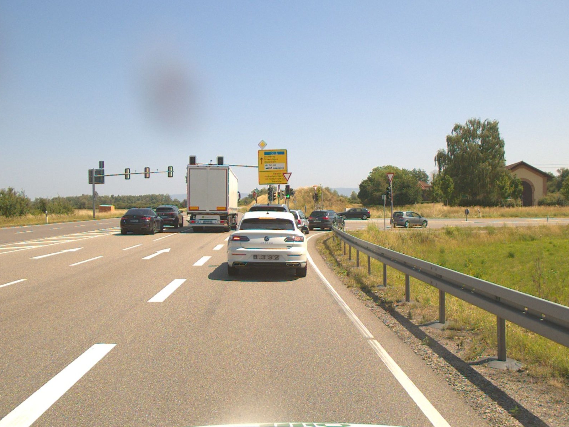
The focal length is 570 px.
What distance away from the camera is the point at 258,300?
31.9 feet

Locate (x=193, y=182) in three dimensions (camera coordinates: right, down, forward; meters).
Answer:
(-5.53, -1.81, 34.90)

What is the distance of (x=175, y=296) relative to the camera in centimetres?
1005

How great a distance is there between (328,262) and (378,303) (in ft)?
24.9

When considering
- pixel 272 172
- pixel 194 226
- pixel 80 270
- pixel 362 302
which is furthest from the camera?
pixel 272 172

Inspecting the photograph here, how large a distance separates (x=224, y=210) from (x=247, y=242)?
2278 centimetres

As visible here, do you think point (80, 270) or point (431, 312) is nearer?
point (431, 312)

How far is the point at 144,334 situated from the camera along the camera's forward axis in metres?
6.91

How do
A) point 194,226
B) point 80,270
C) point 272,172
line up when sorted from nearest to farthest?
1. point 80,270
2. point 194,226
3. point 272,172

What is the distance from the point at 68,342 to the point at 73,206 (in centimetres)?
6670

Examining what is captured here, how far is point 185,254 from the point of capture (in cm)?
1881

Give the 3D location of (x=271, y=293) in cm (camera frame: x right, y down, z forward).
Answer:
(-25, 139, 1056)

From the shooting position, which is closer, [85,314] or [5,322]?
[5,322]

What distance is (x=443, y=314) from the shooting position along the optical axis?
8278 mm

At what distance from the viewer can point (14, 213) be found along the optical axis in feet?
162

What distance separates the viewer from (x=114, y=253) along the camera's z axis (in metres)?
19.0

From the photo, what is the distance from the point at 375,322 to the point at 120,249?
1533cm

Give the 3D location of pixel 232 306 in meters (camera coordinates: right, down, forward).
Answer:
(-0.83, 1.40, 9.07)

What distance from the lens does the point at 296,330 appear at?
7148 millimetres

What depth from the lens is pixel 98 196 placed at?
7341cm

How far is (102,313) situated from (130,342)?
1.94 metres

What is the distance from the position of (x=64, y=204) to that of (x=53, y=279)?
6079cm

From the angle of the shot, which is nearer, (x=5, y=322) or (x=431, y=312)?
(x=5, y=322)
